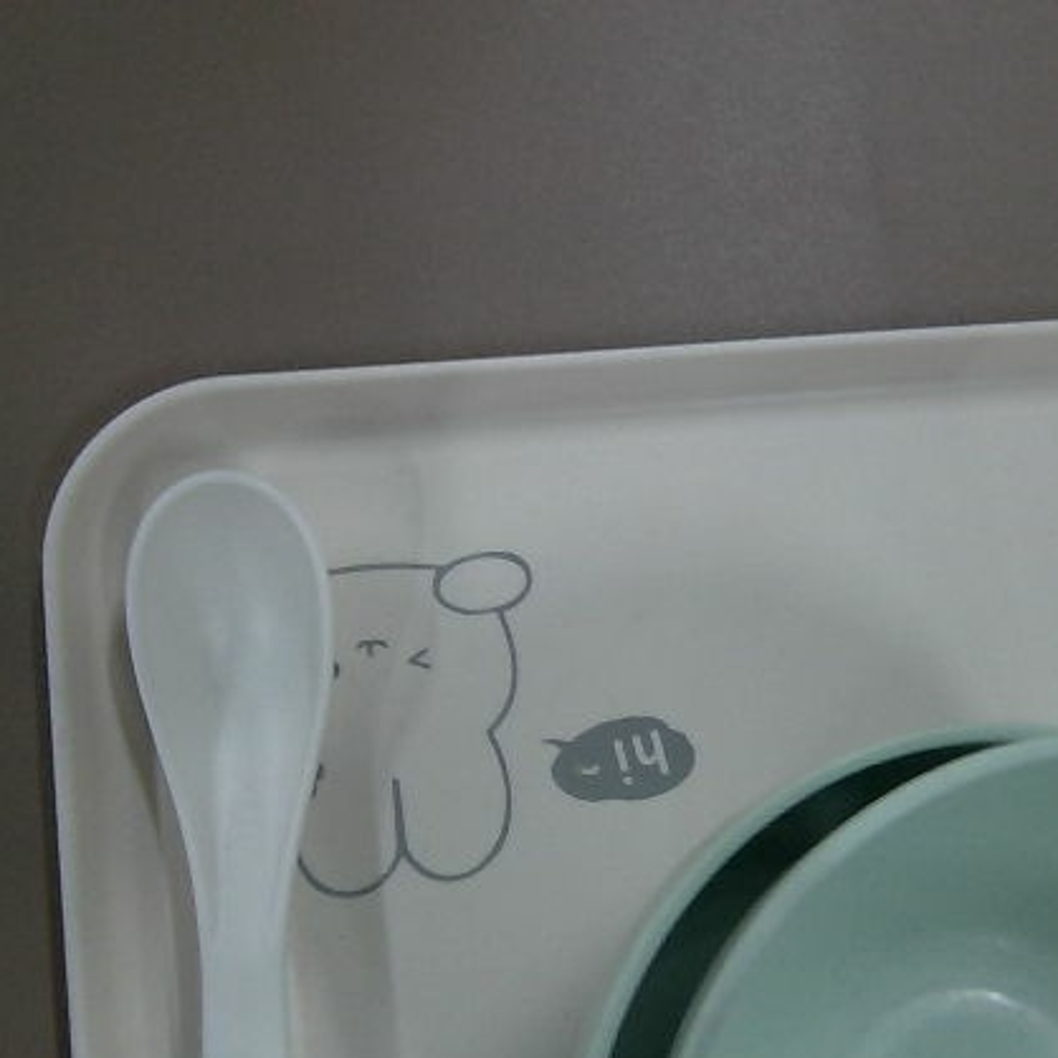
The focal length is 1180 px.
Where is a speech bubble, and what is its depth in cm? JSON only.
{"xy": [626, 758], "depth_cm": 23.2}
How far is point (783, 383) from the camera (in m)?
0.244
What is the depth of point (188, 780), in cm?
20.7
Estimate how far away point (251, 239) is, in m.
0.239
